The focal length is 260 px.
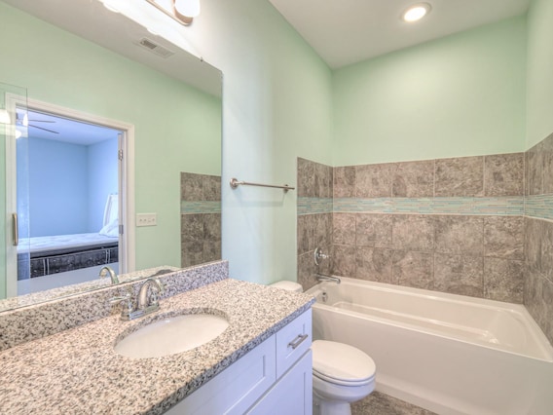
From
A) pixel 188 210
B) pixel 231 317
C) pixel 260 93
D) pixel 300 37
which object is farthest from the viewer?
pixel 300 37

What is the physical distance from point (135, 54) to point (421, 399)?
2.54 m

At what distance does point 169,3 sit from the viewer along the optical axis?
1178 mm

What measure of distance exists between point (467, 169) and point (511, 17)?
1.15m

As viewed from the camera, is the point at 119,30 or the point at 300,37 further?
the point at 300,37

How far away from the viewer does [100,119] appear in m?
0.96

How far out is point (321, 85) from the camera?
8.54ft

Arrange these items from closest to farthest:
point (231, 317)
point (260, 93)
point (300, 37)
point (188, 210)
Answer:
1. point (231, 317)
2. point (188, 210)
3. point (260, 93)
4. point (300, 37)

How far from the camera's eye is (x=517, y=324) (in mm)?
1911

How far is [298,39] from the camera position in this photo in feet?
7.23

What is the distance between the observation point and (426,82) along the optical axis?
93.4 inches

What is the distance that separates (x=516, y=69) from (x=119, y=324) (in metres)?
3.01

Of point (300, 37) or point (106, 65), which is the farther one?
point (300, 37)

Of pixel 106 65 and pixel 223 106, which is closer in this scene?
pixel 106 65

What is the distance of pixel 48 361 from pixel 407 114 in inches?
111

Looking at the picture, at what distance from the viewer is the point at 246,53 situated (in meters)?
1.65

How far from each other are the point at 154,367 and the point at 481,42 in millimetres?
3016

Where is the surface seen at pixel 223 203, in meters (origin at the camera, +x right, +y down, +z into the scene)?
(-0.31, -0.02, 1.48)

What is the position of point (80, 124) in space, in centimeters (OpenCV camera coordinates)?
(-71, -30, 91)

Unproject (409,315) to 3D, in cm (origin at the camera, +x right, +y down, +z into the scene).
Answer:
(117, 95, 239)

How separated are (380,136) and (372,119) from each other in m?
0.19

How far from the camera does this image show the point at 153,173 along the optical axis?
3.76 ft

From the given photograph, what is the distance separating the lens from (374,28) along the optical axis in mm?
2150
